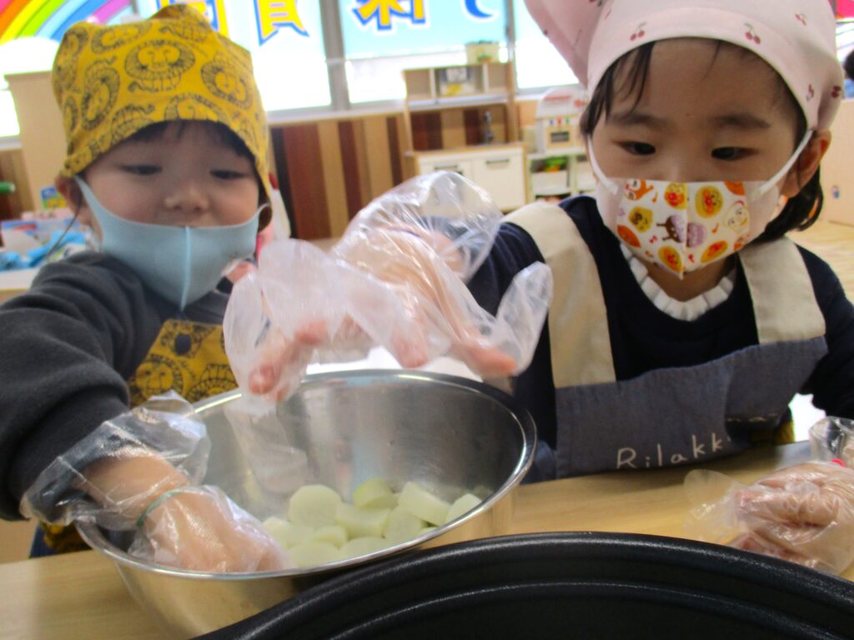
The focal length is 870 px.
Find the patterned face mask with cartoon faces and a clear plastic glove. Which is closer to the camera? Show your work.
Patterned face mask with cartoon faces: at (687, 215), depth ~ 58.1 cm
Clear plastic glove: at (385, 293), depth ~ 40.8 cm
Compare the depths: 40.8 < 58.1
Answer: clear plastic glove
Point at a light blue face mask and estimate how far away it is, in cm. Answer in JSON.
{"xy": [173, 250], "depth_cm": 70.4}
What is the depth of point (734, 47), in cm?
53.5
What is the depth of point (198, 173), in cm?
70.4
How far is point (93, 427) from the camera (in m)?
0.465
